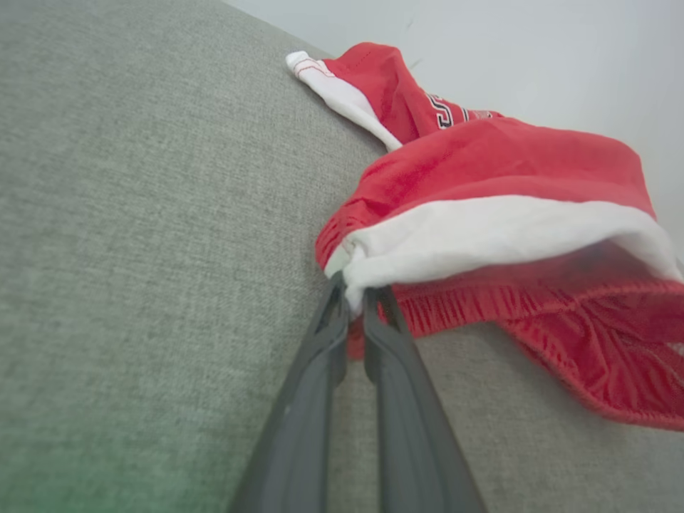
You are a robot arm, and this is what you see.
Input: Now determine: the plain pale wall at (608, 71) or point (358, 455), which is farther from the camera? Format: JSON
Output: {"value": "plain pale wall at (608, 71)"}
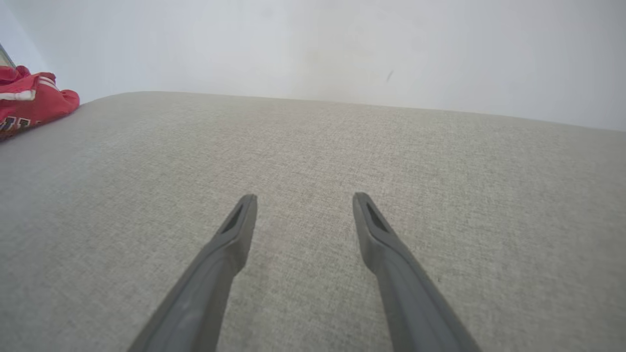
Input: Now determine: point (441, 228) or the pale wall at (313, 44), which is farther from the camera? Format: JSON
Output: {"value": "pale wall at (313, 44)"}
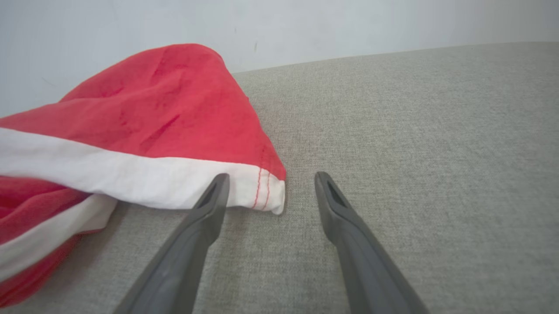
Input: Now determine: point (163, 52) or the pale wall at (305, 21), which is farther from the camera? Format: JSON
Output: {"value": "pale wall at (305, 21)"}
